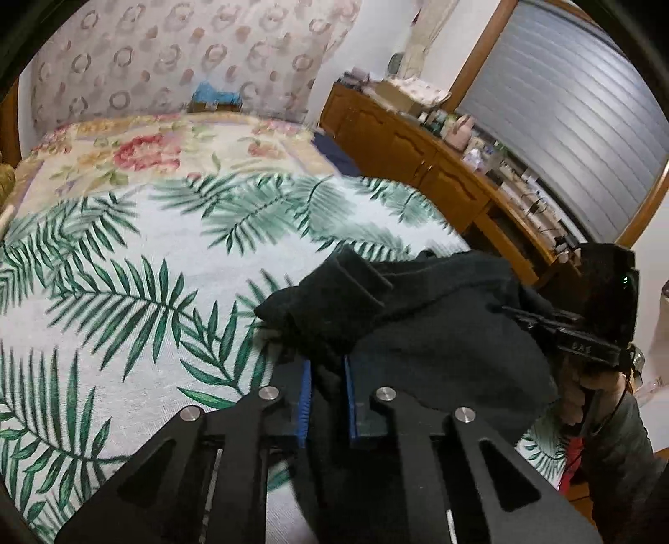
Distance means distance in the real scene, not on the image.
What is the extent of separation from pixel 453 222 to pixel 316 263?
1.135 m

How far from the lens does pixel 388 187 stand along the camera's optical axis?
1.087 feet

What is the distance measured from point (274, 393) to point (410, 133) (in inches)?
57.93

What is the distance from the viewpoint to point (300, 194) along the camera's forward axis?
240mm

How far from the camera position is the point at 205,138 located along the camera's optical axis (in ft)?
2.472

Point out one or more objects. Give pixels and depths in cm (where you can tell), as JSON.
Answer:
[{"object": "black garment", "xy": [439, 335]}, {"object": "palm-leaf bedspread", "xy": [126, 293], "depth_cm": 11.8}]

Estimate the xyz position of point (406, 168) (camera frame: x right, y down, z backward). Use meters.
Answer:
(0.428, -0.613, -1.262)

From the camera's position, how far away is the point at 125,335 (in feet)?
0.344

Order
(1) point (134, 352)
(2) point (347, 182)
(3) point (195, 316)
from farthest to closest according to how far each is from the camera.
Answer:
(2) point (347, 182) → (3) point (195, 316) → (1) point (134, 352)

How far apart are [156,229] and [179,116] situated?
1061 mm

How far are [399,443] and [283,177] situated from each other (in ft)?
0.830

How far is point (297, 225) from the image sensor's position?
8.22 inches

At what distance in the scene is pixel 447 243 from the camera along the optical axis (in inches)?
11.65

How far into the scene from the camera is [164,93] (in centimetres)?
104.2

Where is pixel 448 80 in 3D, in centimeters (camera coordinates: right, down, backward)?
(81.5, -136.3, -120.7)

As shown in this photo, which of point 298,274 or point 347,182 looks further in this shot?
point 347,182

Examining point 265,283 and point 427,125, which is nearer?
point 265,283

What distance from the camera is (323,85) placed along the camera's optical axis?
59.41 inches
